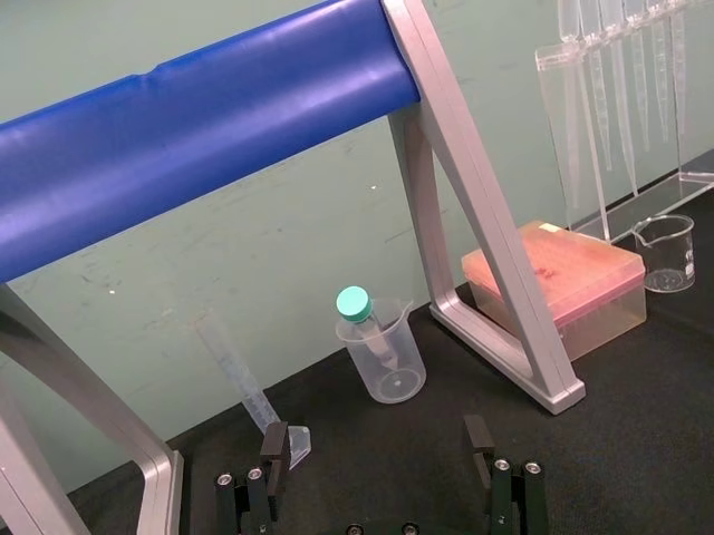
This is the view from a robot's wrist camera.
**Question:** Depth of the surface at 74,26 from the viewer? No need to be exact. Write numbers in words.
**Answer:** Five hundred twenty-seven millimetres

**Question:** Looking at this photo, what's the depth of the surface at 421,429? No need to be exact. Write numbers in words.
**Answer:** Three hundred twelve millimetres

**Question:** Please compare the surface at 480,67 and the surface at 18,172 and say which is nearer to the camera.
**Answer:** The surface at 18,172

